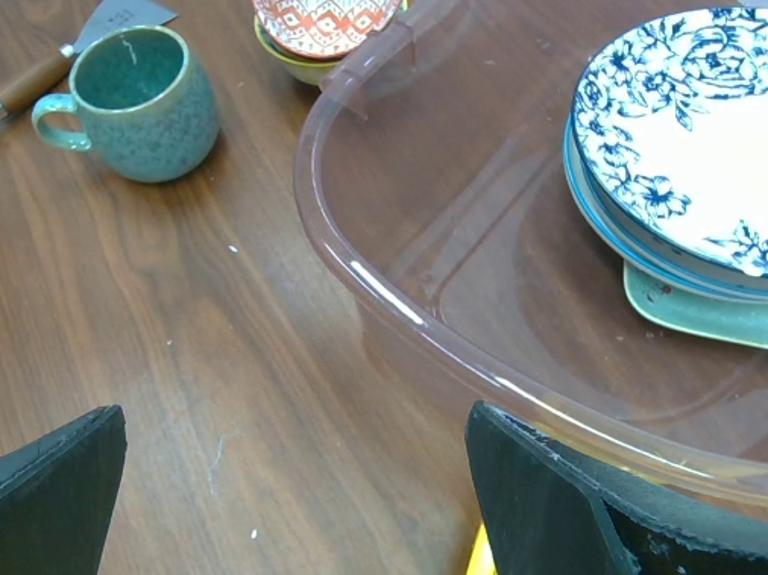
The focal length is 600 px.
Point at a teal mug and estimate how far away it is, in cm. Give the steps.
Position in the image: (143, 72)
Opposite edges: (79, 58), (197, 165)
Apparent span = √((197 − 79)² + (165 − 58)²) = 159 px
Actual span ≈ 11.7 cm
Distance from the camera = focal length × actual span / apparent span = 600 × 11.7 / 159 = 44.2 cm
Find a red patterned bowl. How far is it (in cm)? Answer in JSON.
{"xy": [319, 14], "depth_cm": 49.0}
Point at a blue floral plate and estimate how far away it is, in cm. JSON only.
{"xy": [673, 102], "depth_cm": 38.1}
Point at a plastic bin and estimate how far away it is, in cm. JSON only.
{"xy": [433, 196], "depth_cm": 46.0}
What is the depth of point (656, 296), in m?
0.368
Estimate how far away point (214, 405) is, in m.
0.414
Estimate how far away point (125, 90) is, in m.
0.482
